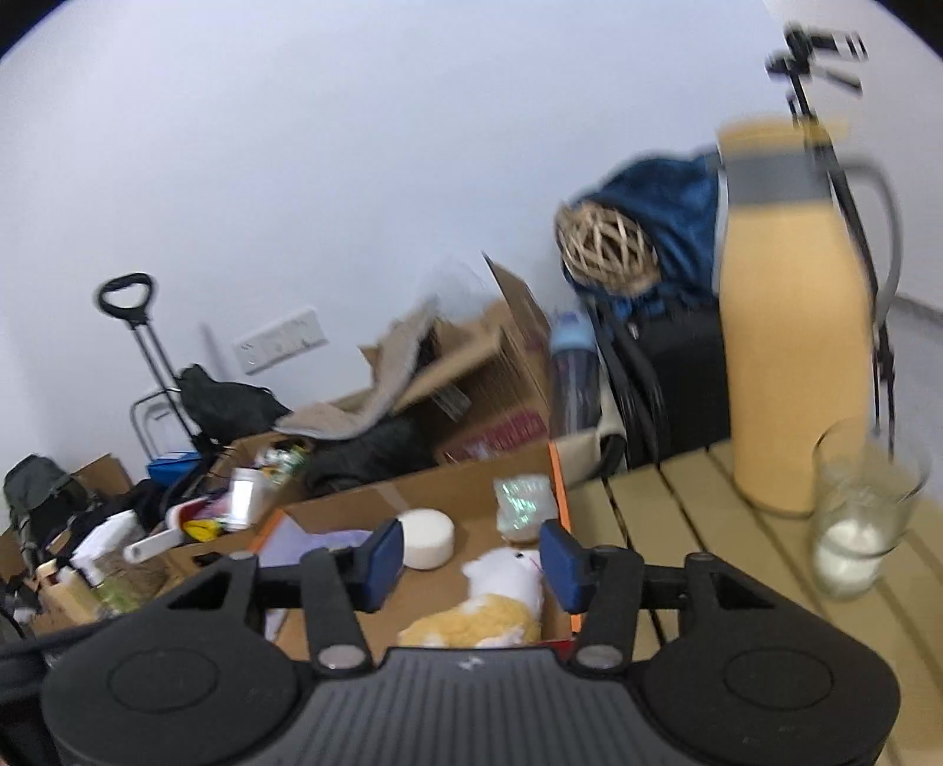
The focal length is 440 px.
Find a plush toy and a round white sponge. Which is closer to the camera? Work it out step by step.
Plush toy: pixel (499, 613), depth: about 26.9 cm
Round white sponge: pixel (427, 530), depth: about 40.6 cm
Compare the depths: 26.9 < 40.6
Answer: plush toy
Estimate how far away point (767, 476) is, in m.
0.303
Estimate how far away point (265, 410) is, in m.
0.851
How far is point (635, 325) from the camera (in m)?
0.698
